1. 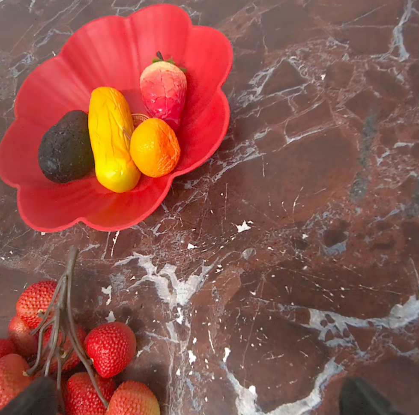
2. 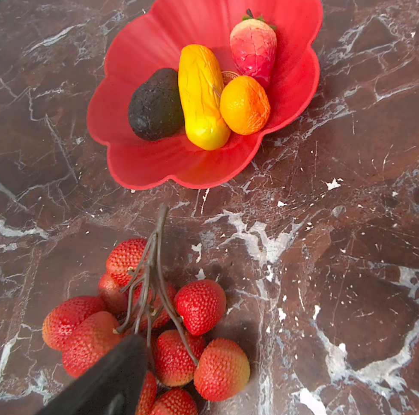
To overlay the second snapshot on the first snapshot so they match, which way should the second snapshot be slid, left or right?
Left.
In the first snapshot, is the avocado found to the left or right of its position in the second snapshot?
Left.
